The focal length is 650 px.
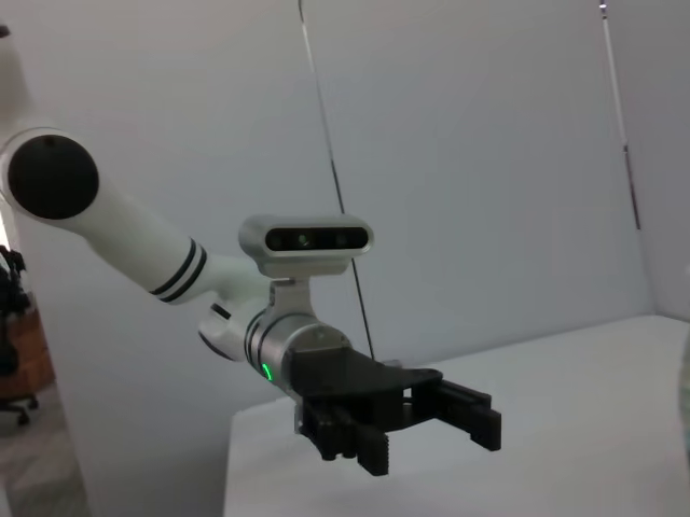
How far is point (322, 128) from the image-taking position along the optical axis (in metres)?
0.867

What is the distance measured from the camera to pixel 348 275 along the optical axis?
894mm

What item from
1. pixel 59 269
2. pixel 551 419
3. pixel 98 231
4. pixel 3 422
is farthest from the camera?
pixel 3 422

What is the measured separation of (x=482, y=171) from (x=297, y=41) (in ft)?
0.991

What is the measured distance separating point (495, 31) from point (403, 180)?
0.755ft

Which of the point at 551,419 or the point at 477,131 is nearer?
the point at 551,419

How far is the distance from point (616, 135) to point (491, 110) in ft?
0.590

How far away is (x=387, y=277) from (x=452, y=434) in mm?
300

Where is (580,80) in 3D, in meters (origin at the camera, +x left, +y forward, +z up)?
(-0.310, 0.894, 0.245)

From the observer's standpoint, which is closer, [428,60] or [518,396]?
[518,396]

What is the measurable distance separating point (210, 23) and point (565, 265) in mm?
579

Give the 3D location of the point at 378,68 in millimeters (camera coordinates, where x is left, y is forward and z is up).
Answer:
(-35, 866, 254)

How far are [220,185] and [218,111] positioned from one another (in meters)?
0.096

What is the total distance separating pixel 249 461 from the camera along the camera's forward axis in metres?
0.680

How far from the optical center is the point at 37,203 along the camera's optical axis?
0.436m

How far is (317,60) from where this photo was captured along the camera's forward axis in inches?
33.72

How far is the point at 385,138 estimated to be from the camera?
877mm

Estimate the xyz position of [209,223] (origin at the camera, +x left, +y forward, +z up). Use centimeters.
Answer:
(18.8, 86.3, 4.8)

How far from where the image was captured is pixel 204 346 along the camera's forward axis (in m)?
0.866

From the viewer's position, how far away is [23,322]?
9.129 feet

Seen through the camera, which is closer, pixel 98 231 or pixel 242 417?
pixel 98 231

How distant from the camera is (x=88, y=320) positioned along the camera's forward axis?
0.844 m

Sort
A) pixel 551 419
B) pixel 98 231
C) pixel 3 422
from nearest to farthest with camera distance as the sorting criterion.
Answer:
pixel 98 231 → pixel 551 419 → pixel 3 422
